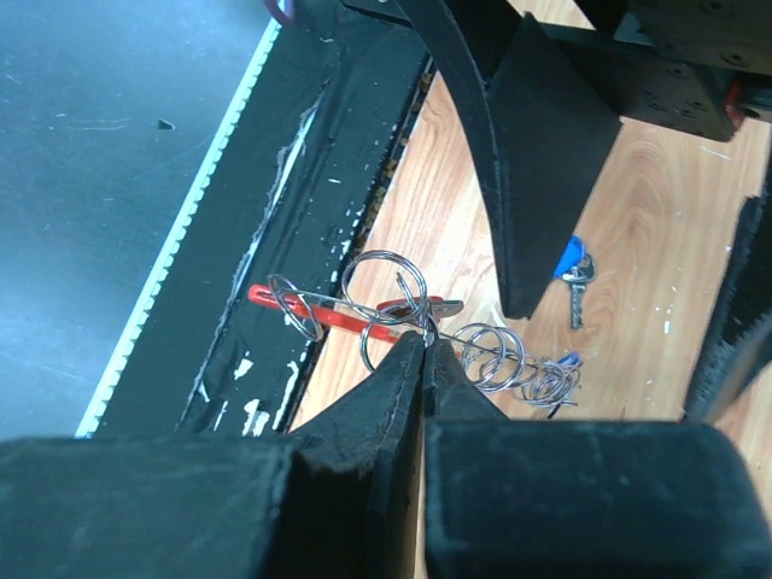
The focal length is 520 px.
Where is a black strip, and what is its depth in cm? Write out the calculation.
Location: (348, 59)
Endpoints: (200, 208), (336, 270)
Span in the image = sqrt((336 - 200)^2 + (270 - 208)^2) = 149 px
Actual span ≈ 11.3 cm
Depth = focal length * actual span / span in the image = 520 * 11.3 / 149 = 39.4 cm
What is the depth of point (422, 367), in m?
0.120
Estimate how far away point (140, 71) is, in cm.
40.6
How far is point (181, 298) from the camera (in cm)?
36.1
